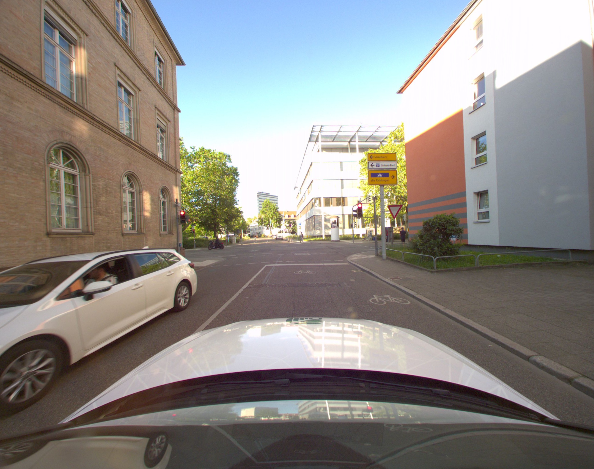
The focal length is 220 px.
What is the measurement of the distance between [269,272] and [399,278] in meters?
4.92

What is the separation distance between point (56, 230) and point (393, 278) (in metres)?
10.7

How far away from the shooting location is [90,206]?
784 cm

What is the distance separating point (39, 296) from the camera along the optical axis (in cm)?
269

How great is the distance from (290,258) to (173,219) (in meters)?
7.83

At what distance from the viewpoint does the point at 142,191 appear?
35.8ft

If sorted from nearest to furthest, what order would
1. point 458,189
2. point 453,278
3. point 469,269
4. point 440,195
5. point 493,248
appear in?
point 453,278 < point 469,269 < point 493,248 < point 458,189 < point 440,195

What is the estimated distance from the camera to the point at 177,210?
1390 centimetres

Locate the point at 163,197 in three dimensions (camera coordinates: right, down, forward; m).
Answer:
(-8.39, -2.18, 13.59)

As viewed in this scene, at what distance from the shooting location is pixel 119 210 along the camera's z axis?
364 inches

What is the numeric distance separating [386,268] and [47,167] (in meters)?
11.5

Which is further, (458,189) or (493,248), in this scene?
(458,189)

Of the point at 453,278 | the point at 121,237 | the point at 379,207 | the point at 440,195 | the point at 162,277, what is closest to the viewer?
the point at 162,277

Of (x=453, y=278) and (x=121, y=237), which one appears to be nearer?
(x=453, y=278)

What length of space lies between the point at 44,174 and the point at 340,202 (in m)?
48.0

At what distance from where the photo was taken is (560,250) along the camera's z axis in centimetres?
811

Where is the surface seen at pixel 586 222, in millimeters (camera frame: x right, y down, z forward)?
(9287, -345, 7228)

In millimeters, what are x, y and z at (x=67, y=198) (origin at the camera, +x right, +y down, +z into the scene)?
(-7728, -1134, 7367)

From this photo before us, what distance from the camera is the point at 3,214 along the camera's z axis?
17.5 ft

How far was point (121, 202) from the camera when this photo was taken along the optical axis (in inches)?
369

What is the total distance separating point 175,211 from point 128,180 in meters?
3.86

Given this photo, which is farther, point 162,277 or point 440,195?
point 440,195

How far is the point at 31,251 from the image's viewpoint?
590 cm
